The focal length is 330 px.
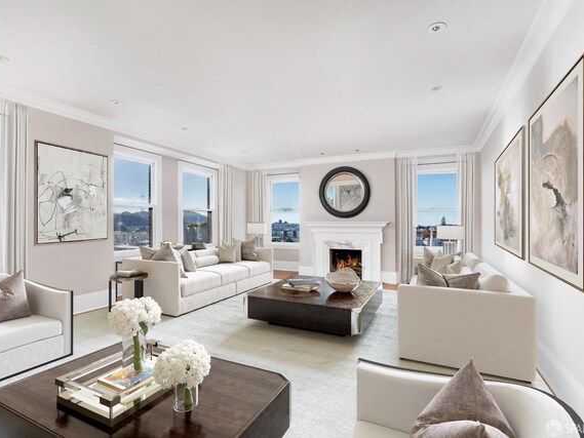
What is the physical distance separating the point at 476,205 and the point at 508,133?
2.56 m

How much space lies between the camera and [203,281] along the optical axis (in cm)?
446

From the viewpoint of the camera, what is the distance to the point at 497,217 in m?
4.38

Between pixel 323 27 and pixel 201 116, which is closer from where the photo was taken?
pixel 323 27

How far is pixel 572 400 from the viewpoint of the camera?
6.76 ft

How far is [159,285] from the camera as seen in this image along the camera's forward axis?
4097 millimetres

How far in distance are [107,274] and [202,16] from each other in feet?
12.2

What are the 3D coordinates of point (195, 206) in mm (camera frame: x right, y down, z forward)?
(-1967, -251, 6740)

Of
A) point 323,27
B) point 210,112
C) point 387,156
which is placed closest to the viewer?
point 323,27

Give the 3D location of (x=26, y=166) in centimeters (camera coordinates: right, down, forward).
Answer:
(-298, -59, 367)

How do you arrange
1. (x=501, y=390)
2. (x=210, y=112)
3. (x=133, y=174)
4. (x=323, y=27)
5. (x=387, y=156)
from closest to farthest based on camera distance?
(x=501, y=390) → (x=323, y=27) → (x=210, y=112) → (x=133, y=174) → (x=387, y=156)

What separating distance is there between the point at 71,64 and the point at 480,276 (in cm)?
419

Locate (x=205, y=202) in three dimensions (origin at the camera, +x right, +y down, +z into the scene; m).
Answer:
(-1.84, -0.35, 7.05)

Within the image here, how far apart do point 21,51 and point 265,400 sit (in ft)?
10.9

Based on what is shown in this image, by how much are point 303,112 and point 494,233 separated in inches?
123

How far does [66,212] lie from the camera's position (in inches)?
160

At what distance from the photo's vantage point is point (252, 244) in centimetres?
618

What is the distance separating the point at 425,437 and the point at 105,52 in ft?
10.9

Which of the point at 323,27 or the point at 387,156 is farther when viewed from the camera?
the point at 387,156

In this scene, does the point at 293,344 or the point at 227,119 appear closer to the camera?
the point at 293,344

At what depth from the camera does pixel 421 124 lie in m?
4.80

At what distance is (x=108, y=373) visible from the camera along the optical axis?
170 cm

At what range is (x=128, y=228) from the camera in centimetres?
532
